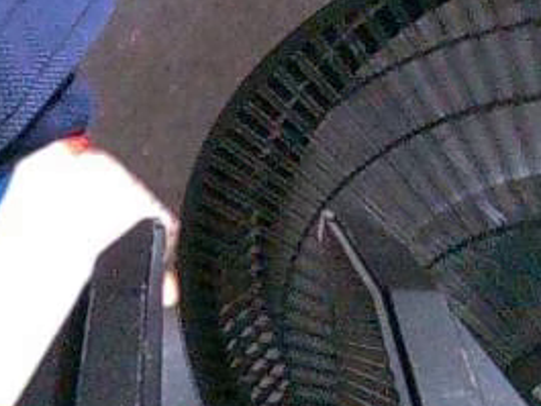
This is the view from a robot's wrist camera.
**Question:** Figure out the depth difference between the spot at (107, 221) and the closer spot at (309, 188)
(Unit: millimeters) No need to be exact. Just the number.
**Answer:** 246

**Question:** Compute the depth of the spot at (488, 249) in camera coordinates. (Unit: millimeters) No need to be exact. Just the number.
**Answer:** 282

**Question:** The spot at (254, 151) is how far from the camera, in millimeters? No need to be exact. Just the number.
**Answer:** 309

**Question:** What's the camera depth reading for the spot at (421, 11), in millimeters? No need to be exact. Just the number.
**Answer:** 252

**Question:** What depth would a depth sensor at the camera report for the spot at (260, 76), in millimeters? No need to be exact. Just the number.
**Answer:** 286

